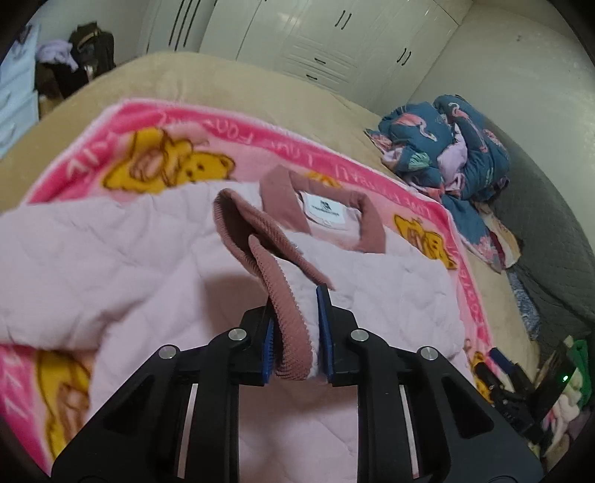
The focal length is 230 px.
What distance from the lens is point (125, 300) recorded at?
6.30 inches

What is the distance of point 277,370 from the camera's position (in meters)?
0.080

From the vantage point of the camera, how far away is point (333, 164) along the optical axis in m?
0.546

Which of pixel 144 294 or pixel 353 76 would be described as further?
pixel 353 76

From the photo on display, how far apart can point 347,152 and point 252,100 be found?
1.216 feet

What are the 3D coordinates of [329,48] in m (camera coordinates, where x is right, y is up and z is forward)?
(0.320, 1.872, 1.691)

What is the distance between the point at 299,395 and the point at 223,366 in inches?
7.02

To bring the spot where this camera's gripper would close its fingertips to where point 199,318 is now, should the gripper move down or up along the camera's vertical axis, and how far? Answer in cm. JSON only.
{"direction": "down", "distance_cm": 4.4}

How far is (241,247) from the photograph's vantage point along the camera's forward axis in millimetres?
125

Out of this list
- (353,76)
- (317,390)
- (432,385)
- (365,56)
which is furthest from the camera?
(353,76)

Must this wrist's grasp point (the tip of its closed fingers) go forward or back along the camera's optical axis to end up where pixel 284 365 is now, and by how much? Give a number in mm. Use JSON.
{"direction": "back", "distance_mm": 51}

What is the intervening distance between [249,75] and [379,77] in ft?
6.055

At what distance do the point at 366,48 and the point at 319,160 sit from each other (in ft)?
7.235

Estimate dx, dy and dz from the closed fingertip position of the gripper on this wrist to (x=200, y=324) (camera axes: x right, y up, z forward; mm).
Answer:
(-92, -50, 62)

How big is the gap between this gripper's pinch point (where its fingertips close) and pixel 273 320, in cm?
4.3

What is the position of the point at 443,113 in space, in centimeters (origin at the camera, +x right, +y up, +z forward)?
(83.5, 70.3, 97.9)

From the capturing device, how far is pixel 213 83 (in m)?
0.669

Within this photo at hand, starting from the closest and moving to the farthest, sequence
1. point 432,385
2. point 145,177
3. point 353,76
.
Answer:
point 432,385 < point 145,177 < point 353,76

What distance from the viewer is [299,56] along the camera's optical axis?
1.754m

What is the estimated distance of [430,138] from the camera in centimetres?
77.4

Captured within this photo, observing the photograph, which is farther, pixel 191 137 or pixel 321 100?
pixel 321 100

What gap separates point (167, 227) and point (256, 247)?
7.00 inches

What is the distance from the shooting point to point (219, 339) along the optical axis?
0.072 m

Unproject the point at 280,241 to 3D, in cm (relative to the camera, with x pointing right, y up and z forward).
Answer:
(-0.8, -0.2, 11.3)

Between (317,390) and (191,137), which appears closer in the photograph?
(317,390)

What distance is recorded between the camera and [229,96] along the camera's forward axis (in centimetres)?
63.0

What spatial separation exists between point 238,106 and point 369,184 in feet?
1.477
